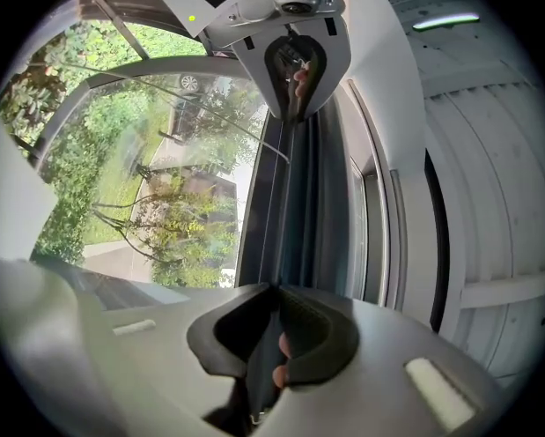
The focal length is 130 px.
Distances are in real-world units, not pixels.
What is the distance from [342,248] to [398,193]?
0.732 metres

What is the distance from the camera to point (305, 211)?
0.119m

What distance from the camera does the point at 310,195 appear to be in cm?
12.1

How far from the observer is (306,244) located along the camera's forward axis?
113mm

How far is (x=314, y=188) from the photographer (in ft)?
0.401

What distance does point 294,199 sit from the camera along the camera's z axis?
119 mm

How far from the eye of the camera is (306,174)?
0.411 ft

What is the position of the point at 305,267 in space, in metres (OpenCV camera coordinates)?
(0.029, 0.042, 0.110)

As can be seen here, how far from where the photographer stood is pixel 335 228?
11.0 centimetres

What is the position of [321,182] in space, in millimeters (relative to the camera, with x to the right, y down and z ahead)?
(47, -34, 121)

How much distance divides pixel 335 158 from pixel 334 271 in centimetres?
10.9

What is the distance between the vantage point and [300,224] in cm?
11.6

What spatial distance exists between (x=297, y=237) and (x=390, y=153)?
2.309ft

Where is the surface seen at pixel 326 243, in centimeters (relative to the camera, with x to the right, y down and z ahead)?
(4.6, 2.2, 10.9)

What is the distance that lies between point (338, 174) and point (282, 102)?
104 mm

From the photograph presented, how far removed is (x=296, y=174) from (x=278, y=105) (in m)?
0.087

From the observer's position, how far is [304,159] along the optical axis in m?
0.128
